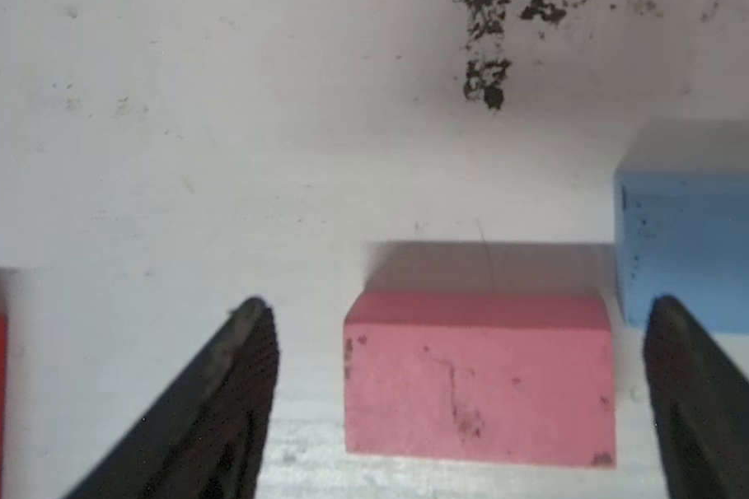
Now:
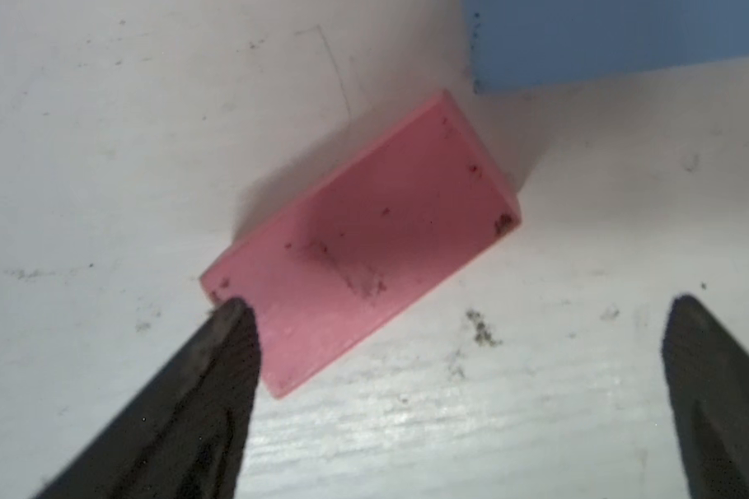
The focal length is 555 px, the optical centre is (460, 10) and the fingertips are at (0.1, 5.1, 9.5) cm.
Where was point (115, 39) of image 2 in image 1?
[300, 200]
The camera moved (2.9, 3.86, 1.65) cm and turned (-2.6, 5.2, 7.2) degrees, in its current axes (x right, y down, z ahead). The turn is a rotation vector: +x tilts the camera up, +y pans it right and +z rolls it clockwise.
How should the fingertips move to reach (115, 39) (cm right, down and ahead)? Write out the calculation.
Same point in image 1: (300, 200)
Lens distortion: small, but non-square pixels can throw off triangulation
Depth ≈ 12.5 cm
Right of the camera = (x − centre x) × depth / focal length = (115 − 460) × 12.5 / 555 = -7.8 cm
Down from the camera = (y − centre y) × depth / focal length = (39 − 10) × 12.5 / 555 = 0.7 cm
From the fingertips = (right, down, depth) − fingertips = (-7.8, 0.7, 12.5) − (0.1, 5.1, 9.5) = (-7.9, -4.4, 3.0) cm
Would closing now pinch that exact spot? no
